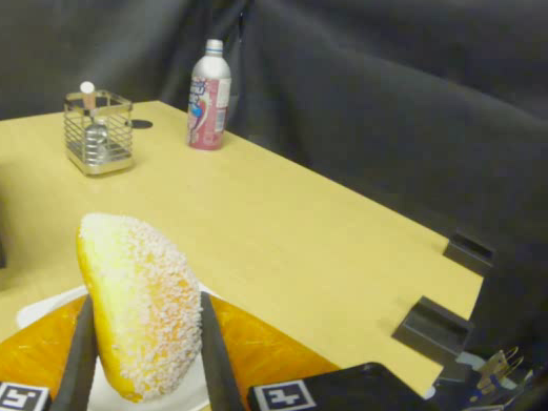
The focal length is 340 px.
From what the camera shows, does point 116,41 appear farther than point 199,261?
Yes

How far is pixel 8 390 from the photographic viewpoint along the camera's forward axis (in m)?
0.052

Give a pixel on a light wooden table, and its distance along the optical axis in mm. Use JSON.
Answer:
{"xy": [313, 237], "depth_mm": 375}

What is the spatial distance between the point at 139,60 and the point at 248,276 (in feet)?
2.098

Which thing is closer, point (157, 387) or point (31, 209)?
point (157, 387)

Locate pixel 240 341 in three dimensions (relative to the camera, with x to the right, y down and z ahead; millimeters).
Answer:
(-8, 52, 109)

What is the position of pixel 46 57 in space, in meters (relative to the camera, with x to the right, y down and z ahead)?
(-0.425, -0.335, 0.503)

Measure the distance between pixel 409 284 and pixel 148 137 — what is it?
0.497 m

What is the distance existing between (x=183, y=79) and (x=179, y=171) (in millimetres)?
480

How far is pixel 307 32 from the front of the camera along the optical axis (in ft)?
2.561

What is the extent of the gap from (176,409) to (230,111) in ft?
3.182

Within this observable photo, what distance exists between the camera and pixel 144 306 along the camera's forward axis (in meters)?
0.108

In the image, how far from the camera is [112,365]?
0.315 ft

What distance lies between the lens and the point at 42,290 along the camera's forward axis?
21.7 cm

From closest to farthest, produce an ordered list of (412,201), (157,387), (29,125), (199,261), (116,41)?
(157,387)
(199,261)
(29,125)
(116,41)
(412,201)

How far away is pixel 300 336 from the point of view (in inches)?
9.71

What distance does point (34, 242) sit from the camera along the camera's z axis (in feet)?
0.860

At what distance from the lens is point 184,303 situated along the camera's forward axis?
121 mm
